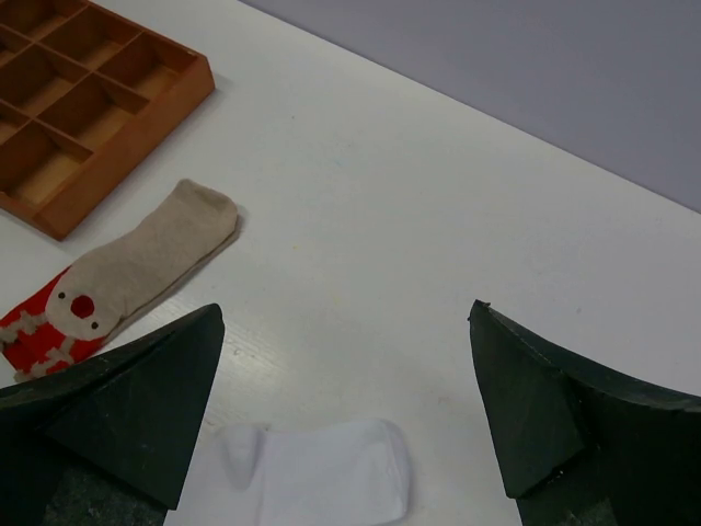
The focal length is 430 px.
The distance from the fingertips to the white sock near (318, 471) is 11 inches.
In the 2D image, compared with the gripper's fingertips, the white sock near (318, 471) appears lower.
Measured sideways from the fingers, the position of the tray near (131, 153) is 10 inches left.
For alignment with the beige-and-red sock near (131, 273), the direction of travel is left.
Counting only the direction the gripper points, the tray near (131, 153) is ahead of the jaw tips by 12 inches.
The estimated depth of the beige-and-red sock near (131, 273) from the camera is 16 inches.
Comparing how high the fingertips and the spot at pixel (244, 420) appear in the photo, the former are higher.
